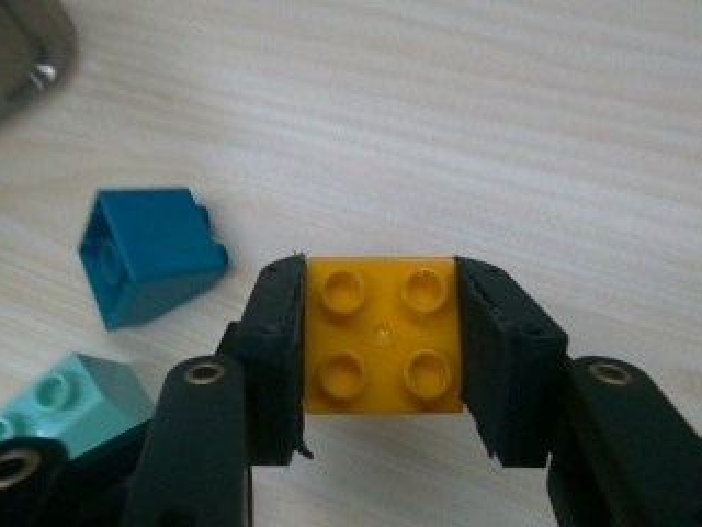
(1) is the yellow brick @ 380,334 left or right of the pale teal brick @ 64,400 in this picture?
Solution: right
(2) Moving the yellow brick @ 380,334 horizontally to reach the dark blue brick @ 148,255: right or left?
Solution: left
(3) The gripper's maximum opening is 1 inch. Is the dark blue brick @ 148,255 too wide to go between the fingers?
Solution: Yes.
